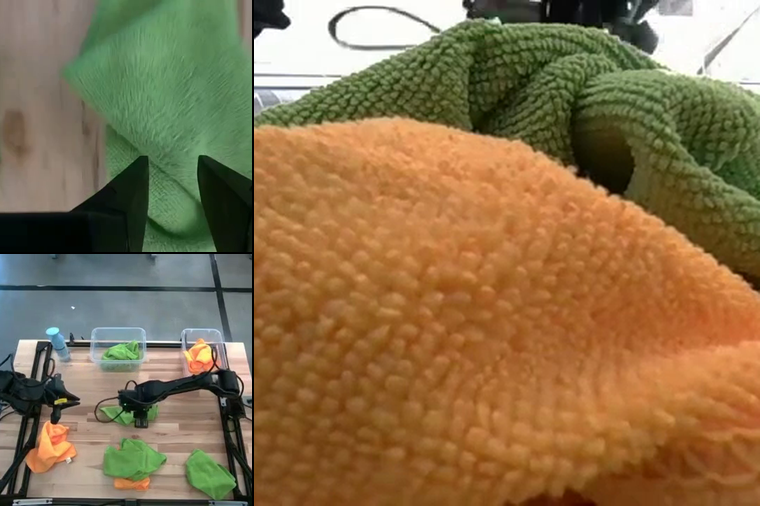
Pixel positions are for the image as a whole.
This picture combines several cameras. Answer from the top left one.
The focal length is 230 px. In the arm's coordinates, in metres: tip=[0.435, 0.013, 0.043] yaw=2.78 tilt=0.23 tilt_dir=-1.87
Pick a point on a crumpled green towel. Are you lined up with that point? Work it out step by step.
Crumpled green towel: pixel (185, 92)
Where the gripper would land: (174, 156)
Error right in the picture ≈ 0.006 m
Error up in the picture ≈ 0.035 m
Picture right, in the arm's axes = (cos(yaw), sin(yaw)) = (cos(2.78), sin(2.78)) = (-0.935, 0.354)
Picture up, in the arm's axes = (-sin(yaw), cos(yaw)) = (-0.354, -0.935)
Move = error right × picture right + error up × picture up = 0.006 × (-0.935, 0.354) + 0.035 × (-0.354, -0.935) = (-0.018, -0.031) m
Target = tip + move = (0.435, 0.013) + (-0.018, -0.031) = (0.417, -0.018) m
Length of the move = √((-0.018)² + (-0.031)²) = 0.036 m
Lined up (within 0.02 m)? 0.036 ≥ 0.02, so no
